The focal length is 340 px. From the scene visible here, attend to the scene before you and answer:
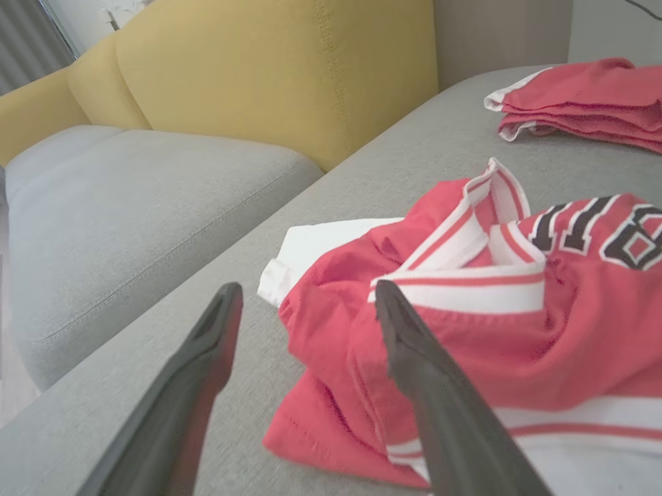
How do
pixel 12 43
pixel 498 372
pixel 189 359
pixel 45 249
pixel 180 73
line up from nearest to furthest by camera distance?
pixel 189 359 → pixel 498 372 → pixel 45 249 → pixel 180 73 → pixel 12 43

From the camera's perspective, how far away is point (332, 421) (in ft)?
0.512

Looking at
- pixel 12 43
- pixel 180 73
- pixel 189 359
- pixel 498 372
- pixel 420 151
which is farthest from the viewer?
pixel 12 43

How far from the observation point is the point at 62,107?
2.093 m

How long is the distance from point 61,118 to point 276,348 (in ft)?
9.013

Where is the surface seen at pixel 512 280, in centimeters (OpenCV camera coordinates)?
(6.7, 1.2, 12.9)

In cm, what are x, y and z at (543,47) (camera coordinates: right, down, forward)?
(40.7, -38.6, 67.4)

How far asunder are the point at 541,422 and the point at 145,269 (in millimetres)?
487

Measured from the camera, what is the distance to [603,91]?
0.304 m

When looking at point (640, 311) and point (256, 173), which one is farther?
point (256, 173)

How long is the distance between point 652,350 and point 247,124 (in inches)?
31.84

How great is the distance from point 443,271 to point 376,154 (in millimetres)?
329

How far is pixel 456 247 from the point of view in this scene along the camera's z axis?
0.511ft

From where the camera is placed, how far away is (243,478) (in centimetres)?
16.6

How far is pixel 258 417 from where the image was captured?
19.0 centimetres

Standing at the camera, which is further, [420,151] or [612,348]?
[420,151]

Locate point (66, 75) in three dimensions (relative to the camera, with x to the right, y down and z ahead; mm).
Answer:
(-1730, -1140, 2070)

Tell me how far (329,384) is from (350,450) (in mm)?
31

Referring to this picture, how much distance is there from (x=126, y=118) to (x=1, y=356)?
43.05 inches

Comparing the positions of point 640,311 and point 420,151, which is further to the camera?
point 420,151

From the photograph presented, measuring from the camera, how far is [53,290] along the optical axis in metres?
0.455

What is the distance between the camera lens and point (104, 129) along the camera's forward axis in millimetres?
1577

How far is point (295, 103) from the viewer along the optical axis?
2.090ft
